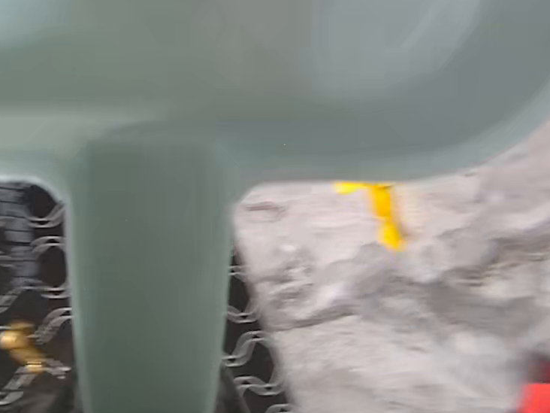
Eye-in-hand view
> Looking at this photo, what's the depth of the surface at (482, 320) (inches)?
18.0 in
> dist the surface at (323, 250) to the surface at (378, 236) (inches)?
2.7 in
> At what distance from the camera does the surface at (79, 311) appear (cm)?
7.2 cm
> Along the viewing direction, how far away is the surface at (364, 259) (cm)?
52.7 cm
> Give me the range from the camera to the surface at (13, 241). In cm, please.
55.4 cm
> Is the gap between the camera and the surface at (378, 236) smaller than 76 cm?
yes
